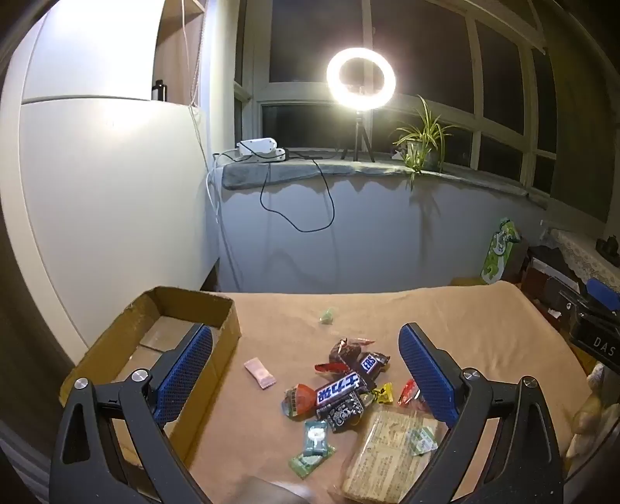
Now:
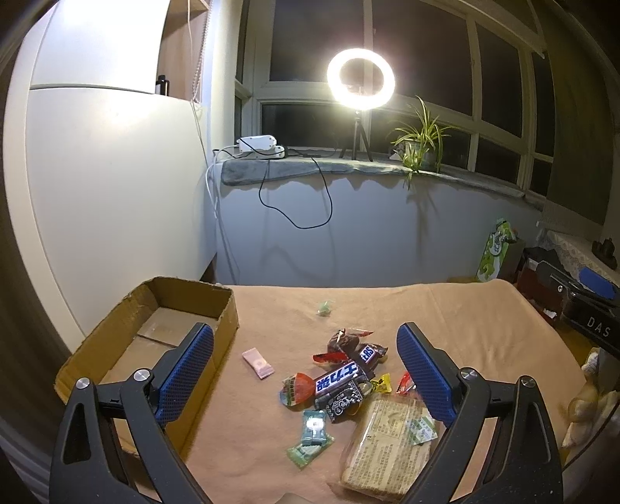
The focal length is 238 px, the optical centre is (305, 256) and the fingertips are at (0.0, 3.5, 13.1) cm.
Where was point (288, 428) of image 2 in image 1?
[290, 438]
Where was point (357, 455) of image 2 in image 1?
[357, 466]
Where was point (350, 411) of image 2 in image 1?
[352, 422]
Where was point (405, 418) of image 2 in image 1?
[406, 429]
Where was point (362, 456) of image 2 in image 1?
[362, 467]
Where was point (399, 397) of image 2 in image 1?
[400, 408]
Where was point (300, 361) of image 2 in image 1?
[303, 371]
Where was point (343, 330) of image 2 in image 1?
[345, 340]
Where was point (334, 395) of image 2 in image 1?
[336, 406]
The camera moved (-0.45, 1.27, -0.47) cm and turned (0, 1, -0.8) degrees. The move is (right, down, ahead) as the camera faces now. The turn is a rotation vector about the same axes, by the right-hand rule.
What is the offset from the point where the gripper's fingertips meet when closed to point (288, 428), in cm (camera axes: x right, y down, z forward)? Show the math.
Same point in image 1: (290, 438)
Lens distortion: too large to triangulate
Estimated depth ≈ 20.6 cm
Right of the camera ≈ -1.7 cm
Down from the camera ≈ 18.4 cm
From the fingertips = (right, down, depth) − fingertips = (-1.7, 18.4, 20.6) − (0.0, 3.5, 13.1) = (-1.7, 14.9, 7.5) cm
Between the fingers? no
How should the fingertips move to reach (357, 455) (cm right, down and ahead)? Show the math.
Same point in image 1: (357, 466)
Lens distortion: too large to triangulate
Estimated depth ≈ 15.0 cm
Right of the camera ≈ 4.5 cm
Down from the camera ≈ 17.3 cm
From the fingertips = (right, down, depth) − fingertips = (4.5, 17.3, 15.0) − (0.0, 3.5, 13.1) = (4.5, 13.8, 1.9) cm
Between the fingers? no
